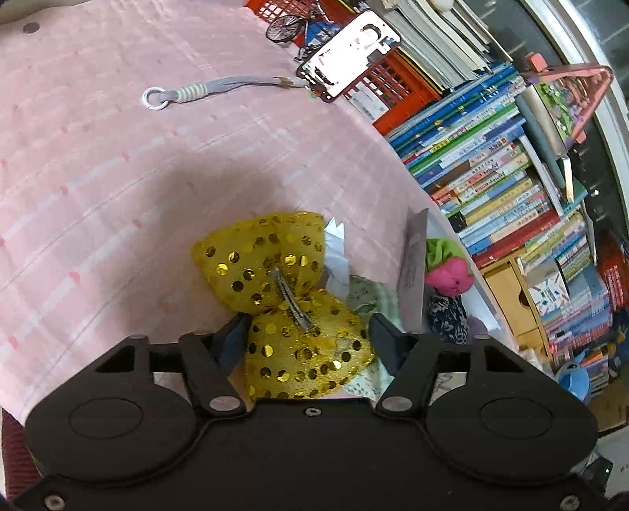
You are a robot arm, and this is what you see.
Depth of the surface at (x=240, y=100) from the viewer?
A: 155 millimeters B: 451 millimeters C: 264 millimeters
C

Camera-to-surface at (x=182, y=189) range?
A: 178 millimeters B: 102 millimeters
A

What's the camera depth reading for the surface at (x=503, y=160)?
A: 477 millimeters B: 842 millimeters
A

Distance from camera: which is greater, the surface at (x=96, y=346) or the surface at (x=508, y=201)?
A: the surface at (x=96, y=346) B: the surface at (x=508, y=201)
B

